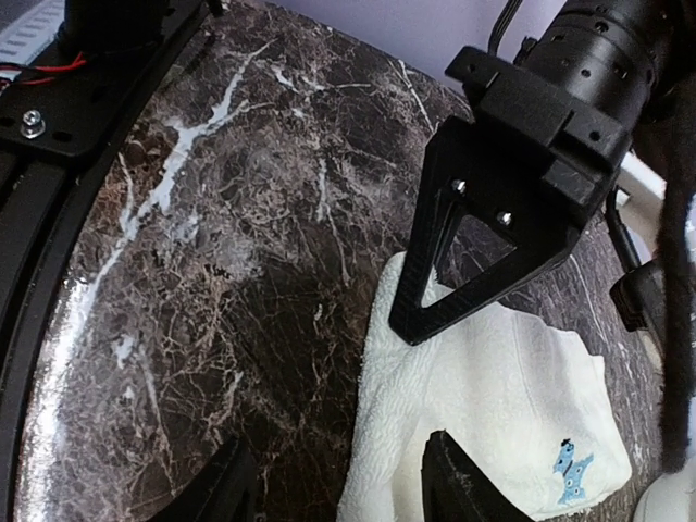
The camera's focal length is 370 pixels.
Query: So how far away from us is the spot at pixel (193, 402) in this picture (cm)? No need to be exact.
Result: 12 centimeters
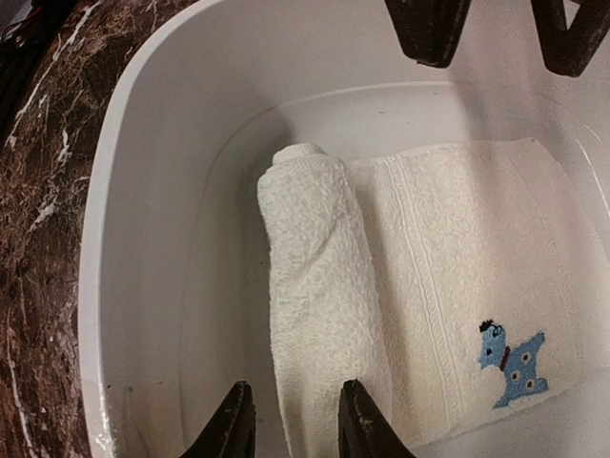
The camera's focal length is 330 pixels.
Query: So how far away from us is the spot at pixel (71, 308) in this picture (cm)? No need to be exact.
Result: 15 centimeters
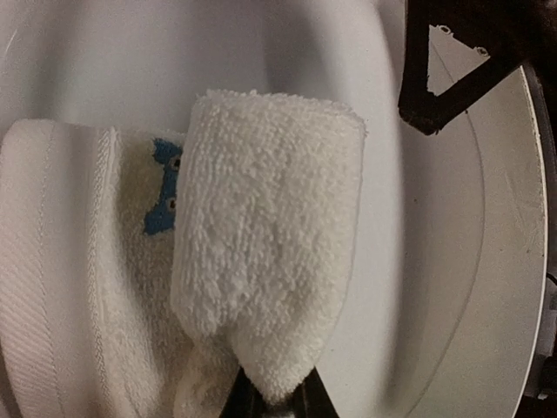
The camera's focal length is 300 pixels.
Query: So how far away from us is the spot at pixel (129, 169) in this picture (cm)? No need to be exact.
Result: 10 centimeters
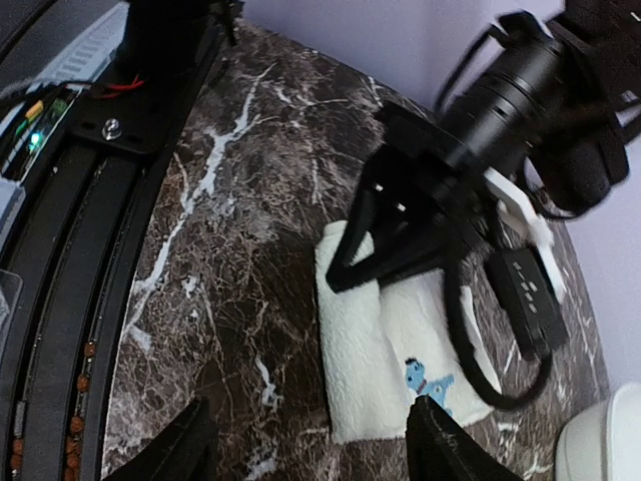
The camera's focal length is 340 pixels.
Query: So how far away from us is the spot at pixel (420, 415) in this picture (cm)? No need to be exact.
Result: 9 centimeters
